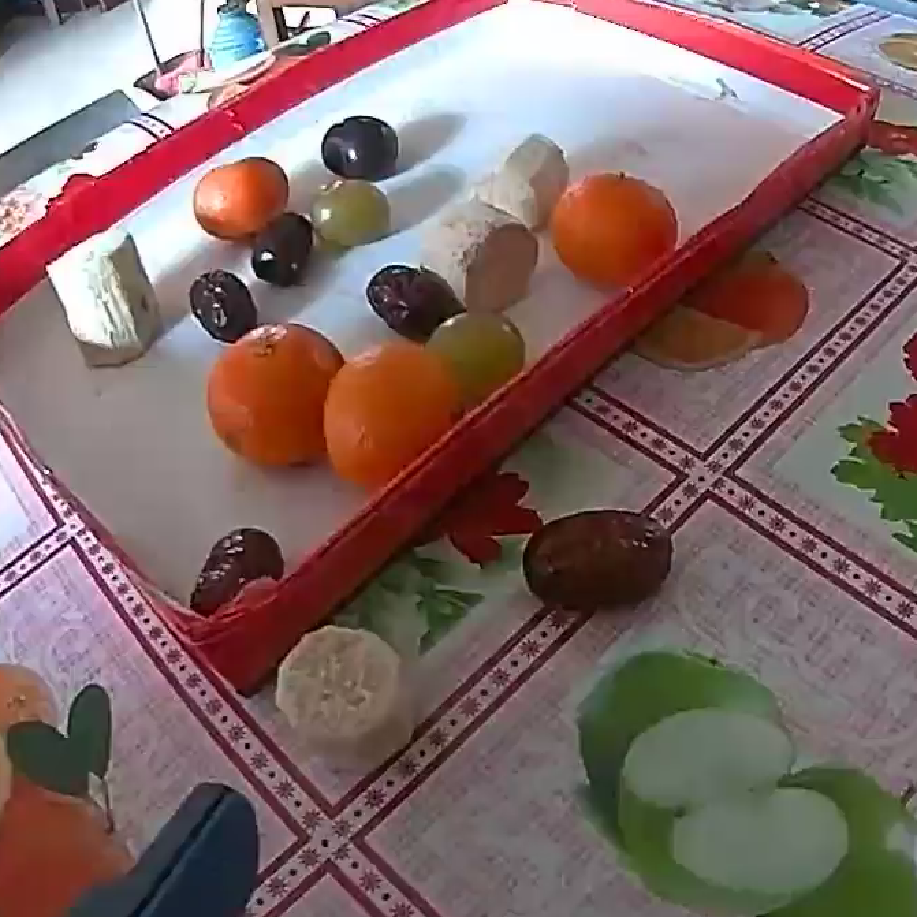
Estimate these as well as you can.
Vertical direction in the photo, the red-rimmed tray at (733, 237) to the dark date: down.
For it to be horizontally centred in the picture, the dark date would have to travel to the left.
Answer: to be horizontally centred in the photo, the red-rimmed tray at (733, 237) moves left.
